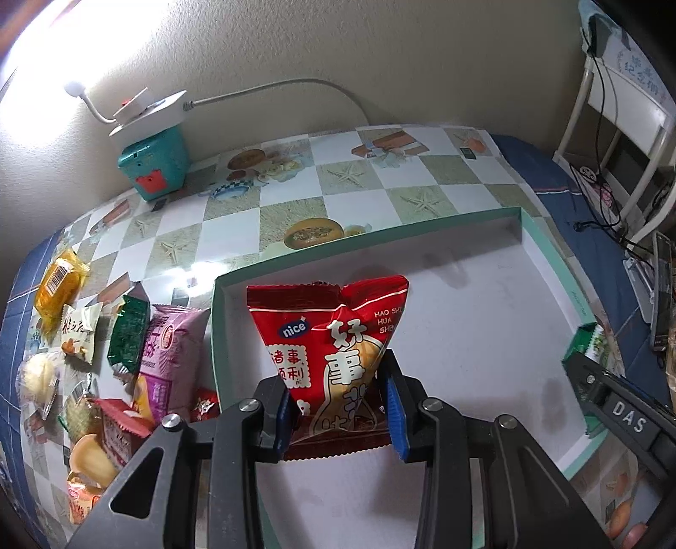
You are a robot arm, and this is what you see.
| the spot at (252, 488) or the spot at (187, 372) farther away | The spot at (187, 372). |
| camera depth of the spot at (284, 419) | 7.5 centimeters. |
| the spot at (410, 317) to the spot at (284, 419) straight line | 13.2 centimeters. |
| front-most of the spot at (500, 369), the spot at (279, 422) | The spot at (279, 422). |
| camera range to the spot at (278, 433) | 6.8 centimeters. |
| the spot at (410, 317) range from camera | 18.4 centimeters. |
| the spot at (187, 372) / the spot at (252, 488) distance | 12.9 centimeters. |
